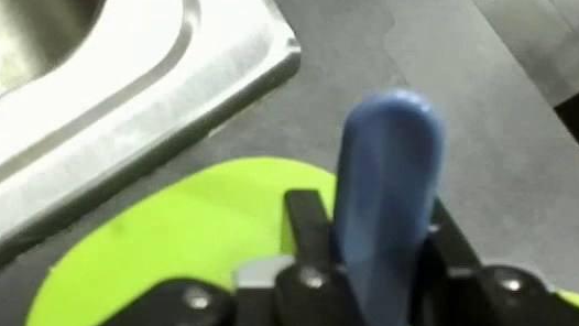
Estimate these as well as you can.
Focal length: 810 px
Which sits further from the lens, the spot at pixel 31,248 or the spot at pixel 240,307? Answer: the spot at pixel 31,248
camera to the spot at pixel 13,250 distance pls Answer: approximately 24.3 cm
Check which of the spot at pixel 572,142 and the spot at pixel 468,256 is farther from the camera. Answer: the spot at pixel 572,142
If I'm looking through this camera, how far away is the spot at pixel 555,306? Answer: approximately 12.5 cm
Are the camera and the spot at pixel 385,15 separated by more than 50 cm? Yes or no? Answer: no
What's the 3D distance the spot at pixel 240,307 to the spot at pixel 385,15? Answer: approximately 17.4 cm
